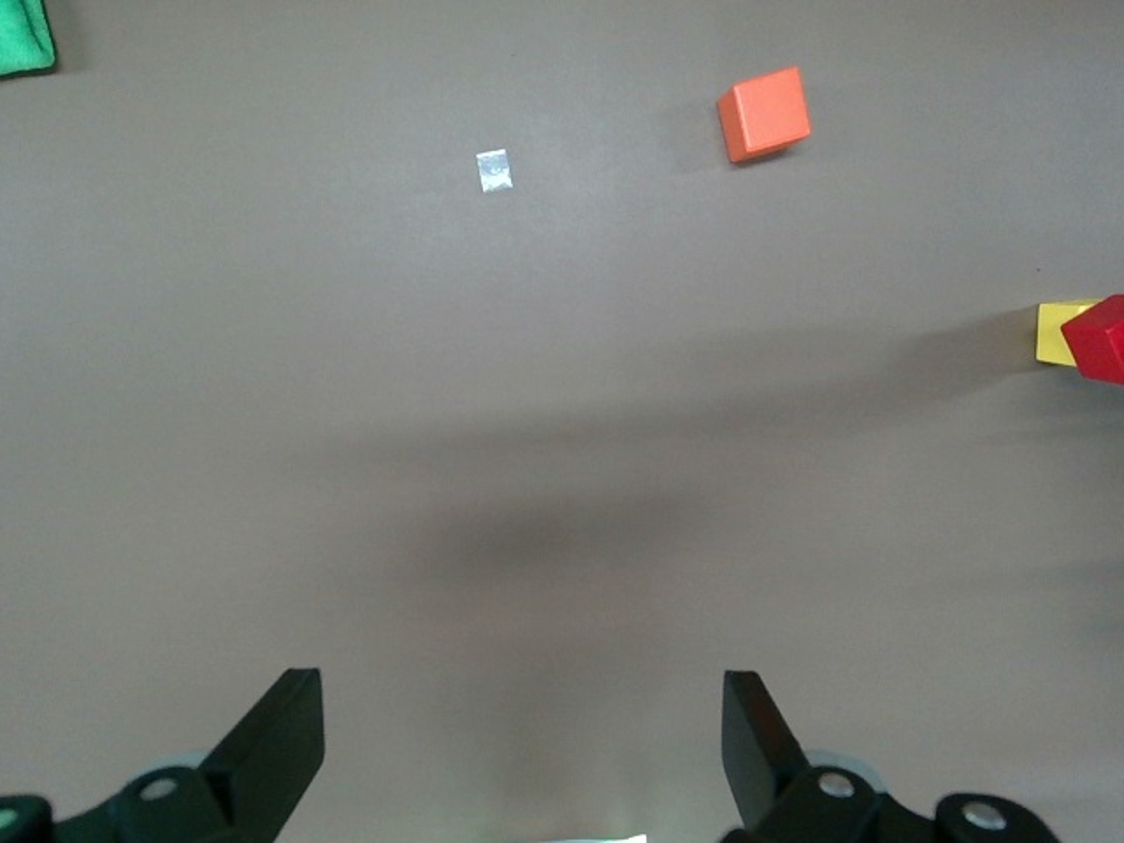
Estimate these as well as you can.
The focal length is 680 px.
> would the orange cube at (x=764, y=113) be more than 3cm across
Yes
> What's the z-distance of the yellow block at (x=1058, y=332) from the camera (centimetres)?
Roughly 56.4cm from the viewpoint.
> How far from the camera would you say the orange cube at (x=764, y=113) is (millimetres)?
It's roughly 492mm from the lens.
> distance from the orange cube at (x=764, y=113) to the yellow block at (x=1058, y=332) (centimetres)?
It's about 31.4cm.
